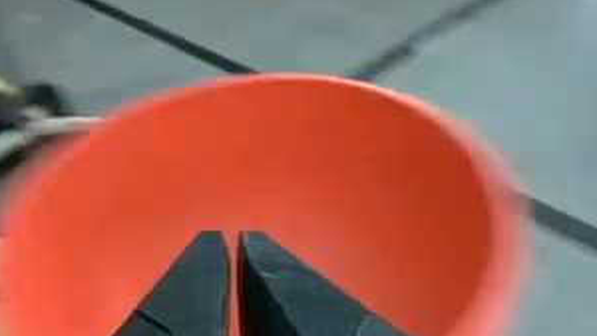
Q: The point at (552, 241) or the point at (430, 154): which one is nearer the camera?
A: the point at (430, 154)
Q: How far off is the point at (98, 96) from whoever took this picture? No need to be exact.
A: around 241cm
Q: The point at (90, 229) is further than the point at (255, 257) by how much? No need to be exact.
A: around 14cm
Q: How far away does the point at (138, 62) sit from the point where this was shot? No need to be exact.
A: around 261cm
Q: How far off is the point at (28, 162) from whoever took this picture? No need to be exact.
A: around 46cm
